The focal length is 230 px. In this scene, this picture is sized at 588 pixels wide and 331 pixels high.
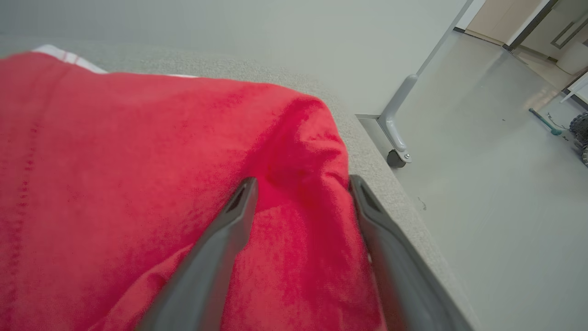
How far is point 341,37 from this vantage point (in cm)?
52.5

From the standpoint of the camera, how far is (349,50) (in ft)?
1.832

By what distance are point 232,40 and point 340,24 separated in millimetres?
239

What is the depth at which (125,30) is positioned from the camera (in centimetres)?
39.6

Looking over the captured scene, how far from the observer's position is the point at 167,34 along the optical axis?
422mm

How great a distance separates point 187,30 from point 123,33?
111 millimetres

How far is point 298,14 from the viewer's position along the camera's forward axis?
0.458 m

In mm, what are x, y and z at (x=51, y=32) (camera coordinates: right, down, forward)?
(-418, -229, 363)

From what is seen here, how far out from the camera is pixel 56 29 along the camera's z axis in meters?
0.362

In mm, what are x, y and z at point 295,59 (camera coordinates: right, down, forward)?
(2, -250, 535)

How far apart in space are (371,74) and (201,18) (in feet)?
1.482

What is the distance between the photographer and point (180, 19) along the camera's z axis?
40.8cm

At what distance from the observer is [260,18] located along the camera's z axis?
44.5cm

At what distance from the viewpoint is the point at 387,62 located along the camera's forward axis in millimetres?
618

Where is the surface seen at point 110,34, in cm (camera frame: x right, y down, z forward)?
(-33.3, -23.6, 39.3)
